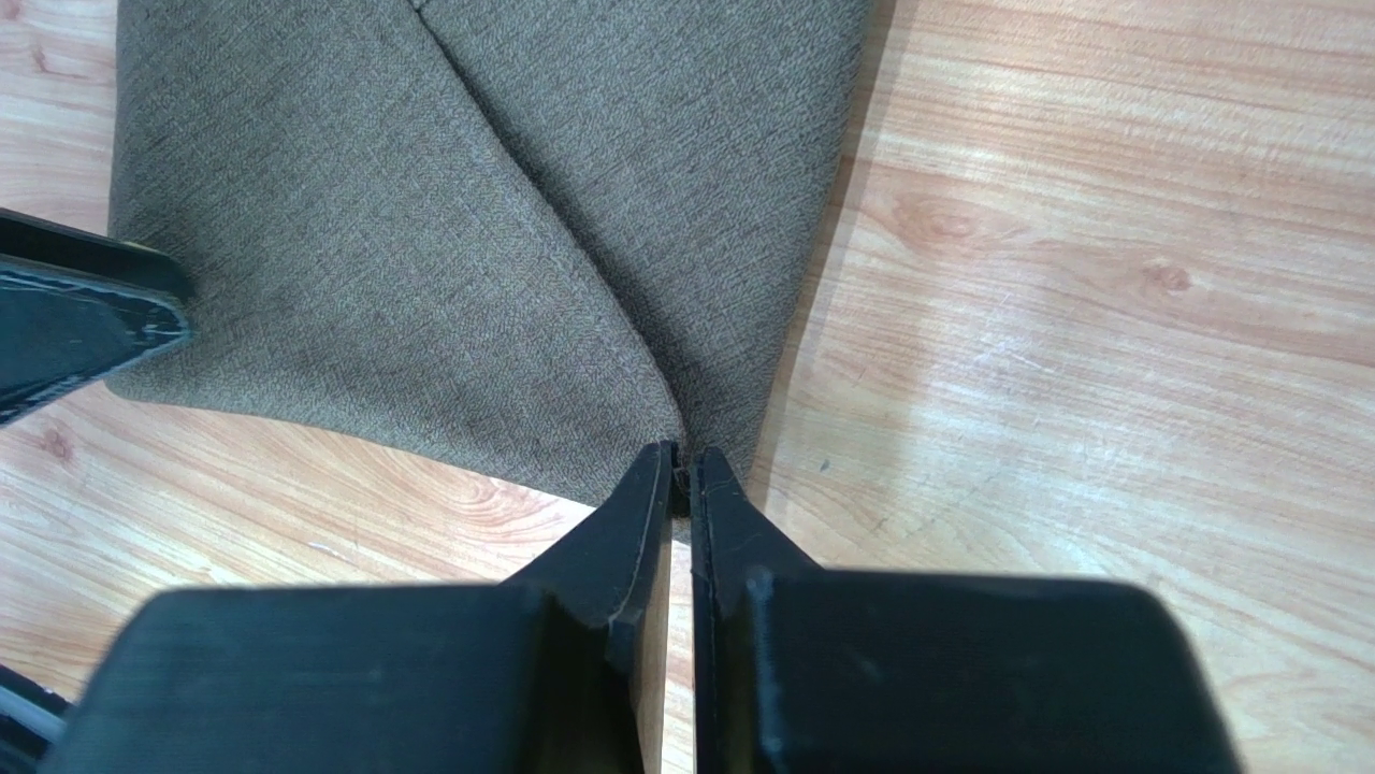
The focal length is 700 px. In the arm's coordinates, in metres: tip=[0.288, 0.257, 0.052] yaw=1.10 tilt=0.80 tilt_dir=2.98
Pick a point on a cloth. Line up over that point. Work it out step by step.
Cloth: pixel (479, 197)
Where the gripper would land: (710, 439)
Gap right in the image ≈ -0.064 m
Gap up in the image ≈ 0.063 m
Image right, in the arm's axes = (cos(yaw), sin(yaw)) = (cos(1.10), sin(1.10)) = (0.454, 0.891)
Image up, in the arm's axes = (-sin(yaw), cos(yaw)) = (-0.891, 0.454)
Move = gap right × image right + gap up × image up = -0.064 × (0.454, 0.891) + 0.063 × (-0.891, 0.454) = (-0.085, -0.028) m
New position = tip + move = (0.288, 0.257) + (-0.085, -0.028) = (0.203, 0.229) m
Distance to move = √((-0.085)² + (-0.028)²) = 0.089 m
Lined up to begin with (within 0.02 m)? 0.089 ≥ 0.02, so no
